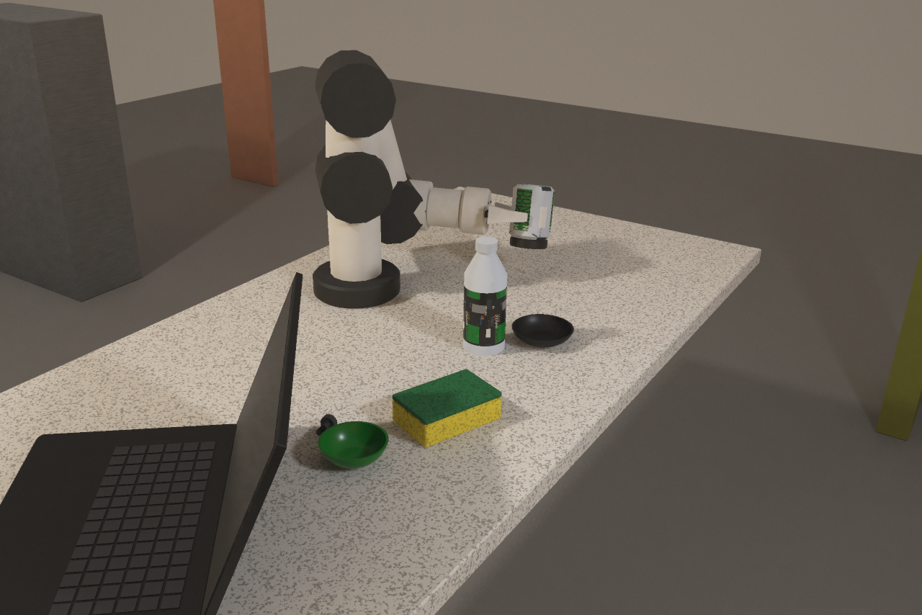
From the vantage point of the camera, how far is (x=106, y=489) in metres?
0.93

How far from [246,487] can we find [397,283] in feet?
2.23

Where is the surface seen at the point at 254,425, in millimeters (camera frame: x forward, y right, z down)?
(859, -200, 115)

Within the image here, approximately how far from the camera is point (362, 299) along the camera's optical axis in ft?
4.48

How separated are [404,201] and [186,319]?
1.256 feet

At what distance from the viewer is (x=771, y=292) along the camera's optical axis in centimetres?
315.8

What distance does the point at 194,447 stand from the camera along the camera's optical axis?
1005 millimetres

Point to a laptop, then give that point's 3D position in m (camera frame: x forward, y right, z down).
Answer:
(146, 505), at (0.911, -0.324, 0.204)

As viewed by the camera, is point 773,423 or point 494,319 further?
point 773,423

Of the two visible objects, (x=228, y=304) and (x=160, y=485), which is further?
(x=228, y=304)

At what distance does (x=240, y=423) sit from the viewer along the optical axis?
39.67 inches

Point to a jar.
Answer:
[536, 217]

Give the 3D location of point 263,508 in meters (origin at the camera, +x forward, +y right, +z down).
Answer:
(0.927, -0.207, 0.211)

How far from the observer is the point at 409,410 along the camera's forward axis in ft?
3.41

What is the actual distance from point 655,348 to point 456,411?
0.37 metres

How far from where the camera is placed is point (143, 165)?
4506 mm

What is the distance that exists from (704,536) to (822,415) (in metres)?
0.68

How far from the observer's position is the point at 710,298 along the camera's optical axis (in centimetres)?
142.6

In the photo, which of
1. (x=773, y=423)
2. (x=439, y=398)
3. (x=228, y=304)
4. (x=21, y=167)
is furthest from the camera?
(x=21, y=167)
